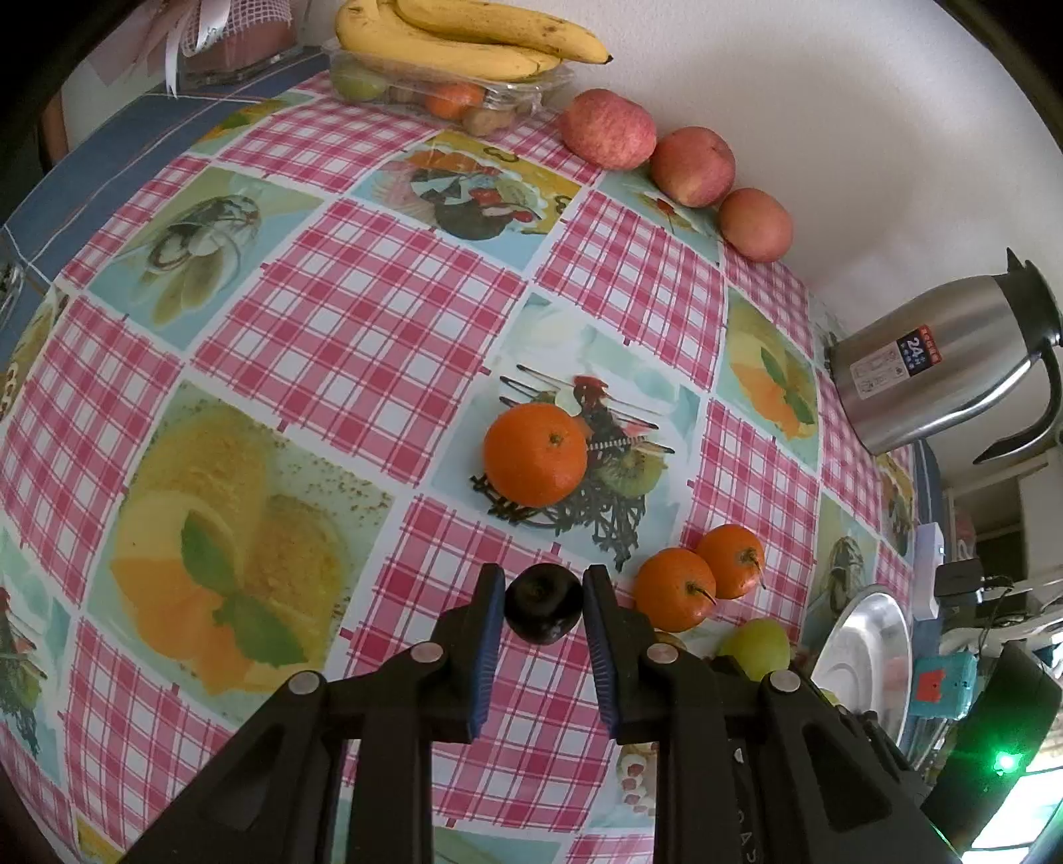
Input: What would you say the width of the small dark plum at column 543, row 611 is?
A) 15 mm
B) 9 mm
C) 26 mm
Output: C
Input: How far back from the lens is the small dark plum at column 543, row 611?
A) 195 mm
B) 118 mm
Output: B
